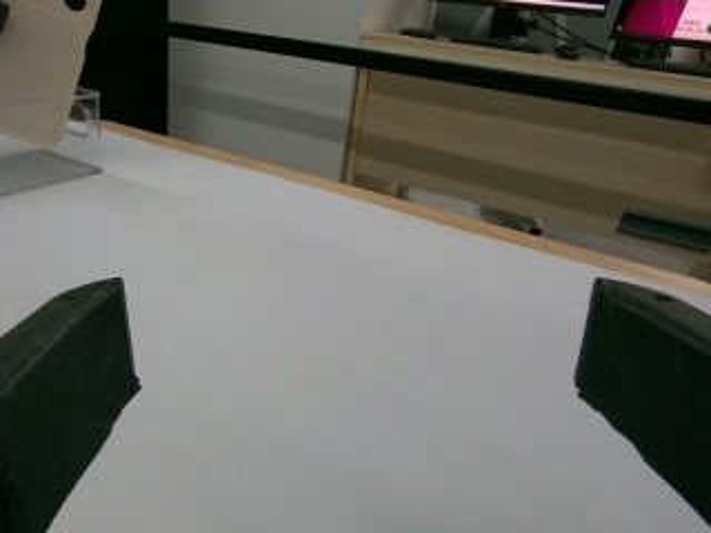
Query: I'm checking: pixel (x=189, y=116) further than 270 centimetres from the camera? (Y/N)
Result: N
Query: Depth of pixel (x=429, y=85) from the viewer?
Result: 140 centimetres
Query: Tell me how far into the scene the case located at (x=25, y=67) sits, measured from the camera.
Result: 38 centimetres
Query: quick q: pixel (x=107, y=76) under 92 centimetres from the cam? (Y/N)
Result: N
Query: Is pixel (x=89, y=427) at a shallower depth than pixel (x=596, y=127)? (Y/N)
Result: Y
